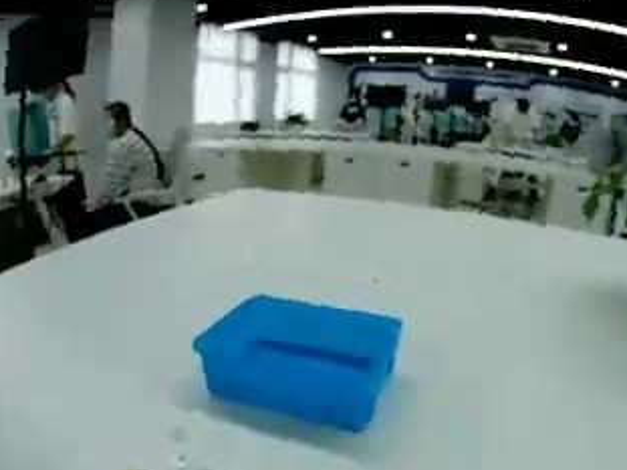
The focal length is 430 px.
Operator: Please identify which of the point at (567, 31) and the point at (79, 364) is nearest the camera. Tell me briefly.
Robot: The closer one is the point at (79, 364).
Operator: Judging by depth only, is the point at (128, 287) nearer to the viewer than the point at (259, 321)? Answer yes or no.
Robot: No
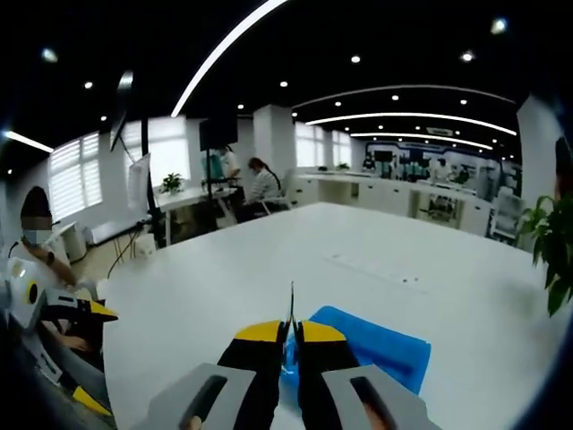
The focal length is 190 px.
Operator: Please identify which of the point at (333, 132) and the point at (427, 161) is nearest the camera. Tell me briefly.
Robot: The closer one is the point at (427, 161).
Operator: Judging by depth only, is the point at (262, 307) nearer to the viewer than the point at (350, 124)? Answer yes or no.
Robot: Yes
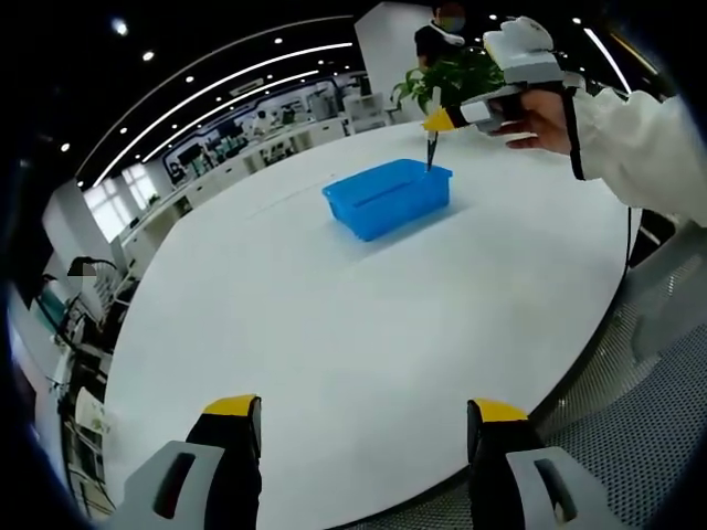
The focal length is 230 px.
Operator: Please identify which of the point at (273, 398) and the point at (479, 245) is nearest the camera. Tell me briefly.
Robot: The closer one is the point at (273, 398).
Operator: Judging by depth only, is the point at (350, 300) nearer to the viewer than the point at (282, 95)? Answer yes or no.
Robot: Yes
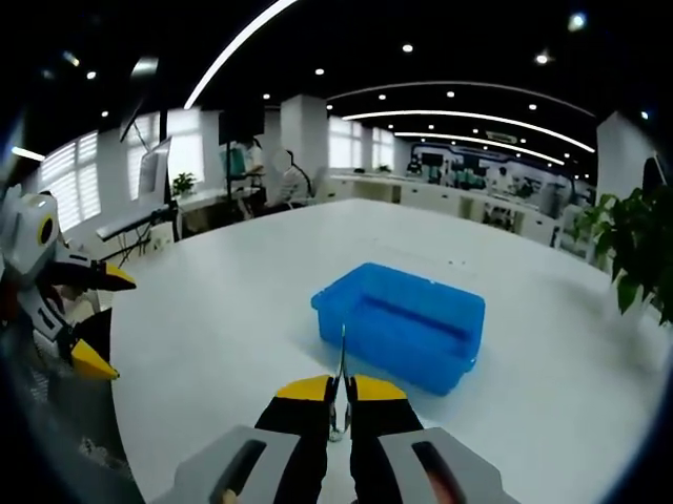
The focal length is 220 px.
Operator: Please identify which of the point at (360, 233) and the point at (445, 159) is nearest the camera. Tell me briefly.
Robot: The closer one is the point at (360, 233).
Operator: Judging by depth only, is the point at (437, 179) nearer to the viewer than the point at (252, 406)? Answer yes or no.
Robot: No
